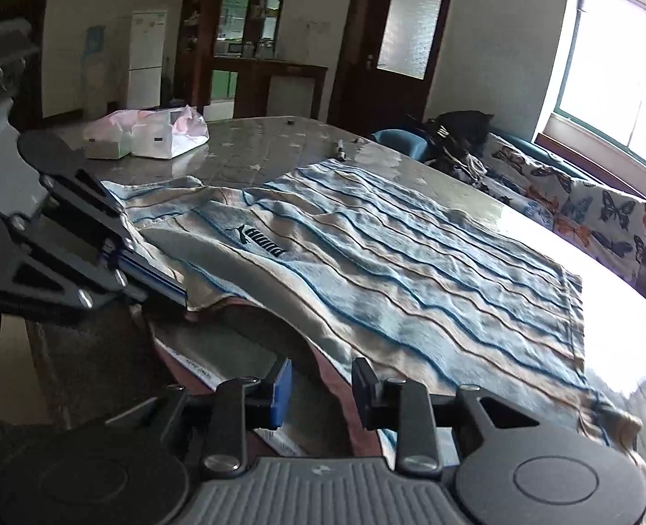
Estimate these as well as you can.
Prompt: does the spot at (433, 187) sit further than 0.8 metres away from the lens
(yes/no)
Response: no

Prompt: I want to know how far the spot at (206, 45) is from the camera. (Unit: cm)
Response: 374.5 centimetres

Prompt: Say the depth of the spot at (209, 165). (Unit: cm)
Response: 44.4 centimetres

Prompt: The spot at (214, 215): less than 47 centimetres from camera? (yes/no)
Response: yes

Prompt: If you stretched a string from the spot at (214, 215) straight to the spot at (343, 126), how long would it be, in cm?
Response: 272.8 centimetres

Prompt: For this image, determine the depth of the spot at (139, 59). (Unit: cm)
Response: 318.4 centimetres

